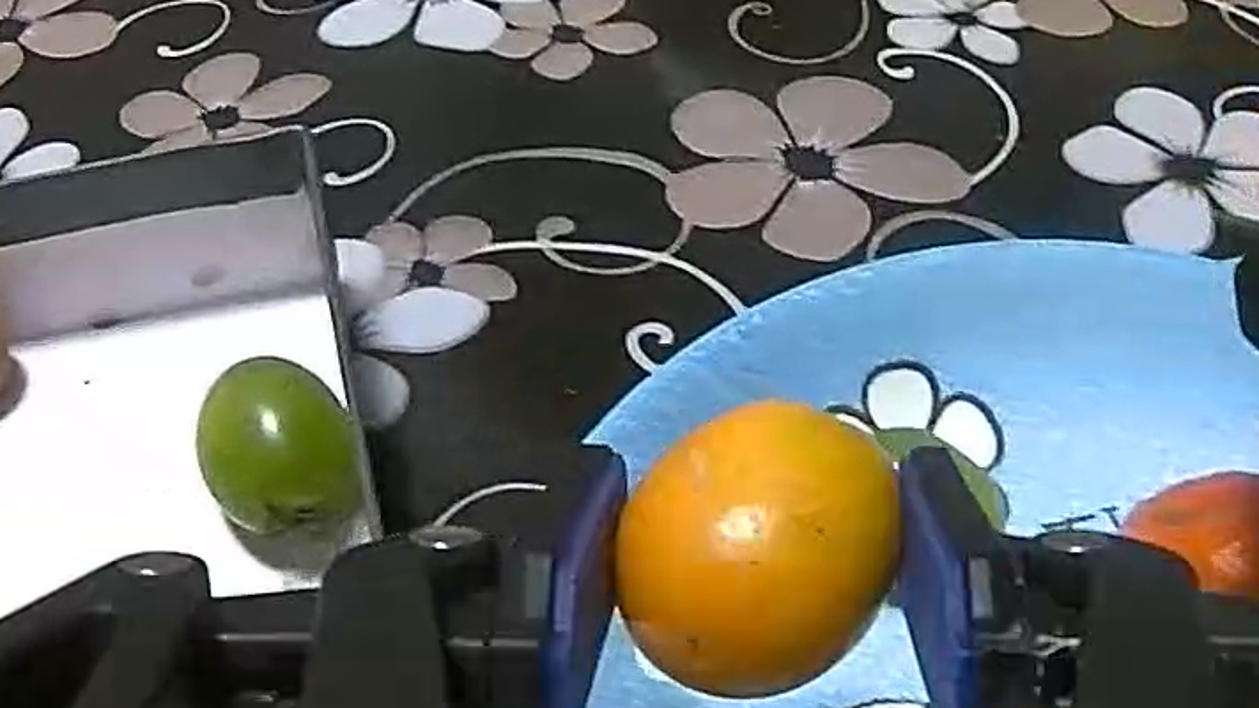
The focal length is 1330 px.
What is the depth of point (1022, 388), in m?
0.25
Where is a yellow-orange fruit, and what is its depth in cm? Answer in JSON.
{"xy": [755, 544], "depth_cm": 13.0}
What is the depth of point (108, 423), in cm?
24.1
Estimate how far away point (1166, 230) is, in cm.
31.3
